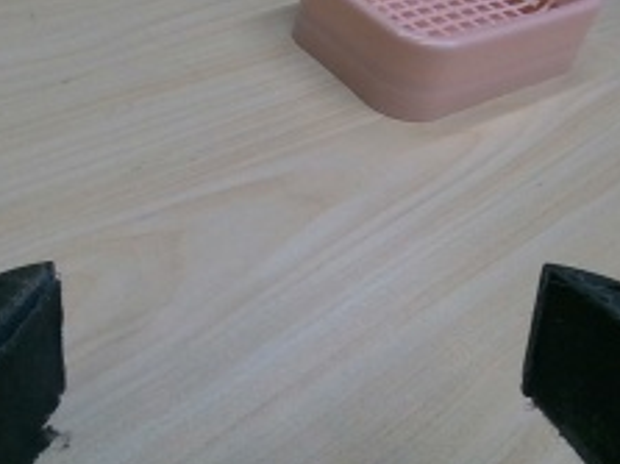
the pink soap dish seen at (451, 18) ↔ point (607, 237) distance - 0.12 meters
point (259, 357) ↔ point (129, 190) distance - 0.08 meters
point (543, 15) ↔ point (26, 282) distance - 0.24 meters
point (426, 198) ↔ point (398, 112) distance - 0.05 meters
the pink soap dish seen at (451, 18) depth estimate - 0.28 meters
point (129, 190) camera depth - 0.20 meters
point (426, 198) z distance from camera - 0.22 meters
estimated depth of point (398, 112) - 0.25 meters
